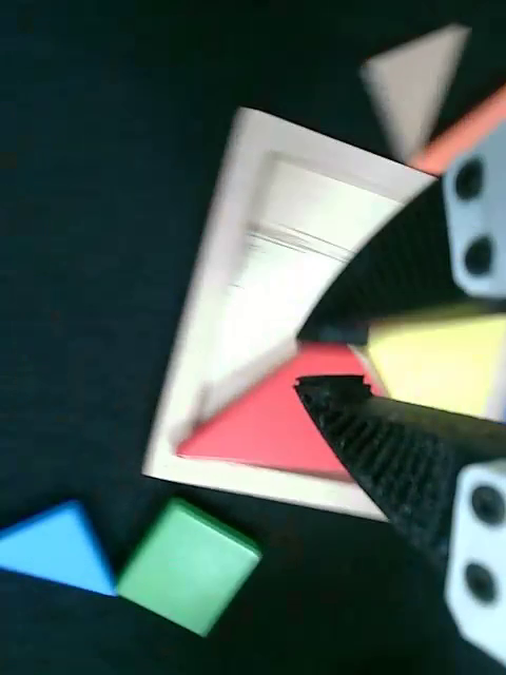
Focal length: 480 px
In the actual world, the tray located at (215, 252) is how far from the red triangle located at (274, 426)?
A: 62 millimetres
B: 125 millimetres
A
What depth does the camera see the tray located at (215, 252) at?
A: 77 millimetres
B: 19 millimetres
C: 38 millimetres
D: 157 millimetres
D
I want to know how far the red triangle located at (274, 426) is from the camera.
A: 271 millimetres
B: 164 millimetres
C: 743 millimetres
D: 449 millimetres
B
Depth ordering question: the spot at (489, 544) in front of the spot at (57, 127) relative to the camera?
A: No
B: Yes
B
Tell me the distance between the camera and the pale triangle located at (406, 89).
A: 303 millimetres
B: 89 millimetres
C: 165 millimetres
C
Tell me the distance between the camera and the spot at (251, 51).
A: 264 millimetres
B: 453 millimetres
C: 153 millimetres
C
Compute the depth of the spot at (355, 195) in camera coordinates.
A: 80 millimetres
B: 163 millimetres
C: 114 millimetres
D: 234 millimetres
B
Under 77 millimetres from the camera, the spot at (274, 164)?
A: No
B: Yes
A
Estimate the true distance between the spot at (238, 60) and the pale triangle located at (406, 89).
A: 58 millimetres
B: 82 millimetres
A
